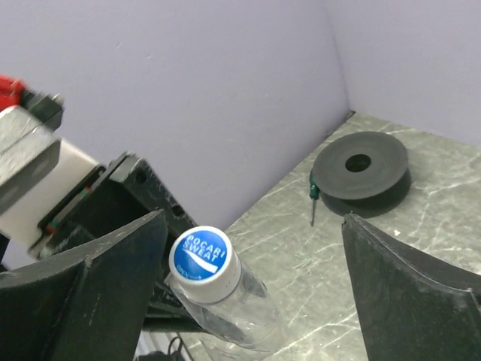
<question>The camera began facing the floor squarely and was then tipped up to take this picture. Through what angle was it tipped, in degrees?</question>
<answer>52</answer>
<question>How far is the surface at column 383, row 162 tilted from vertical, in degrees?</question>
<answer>89</answer>
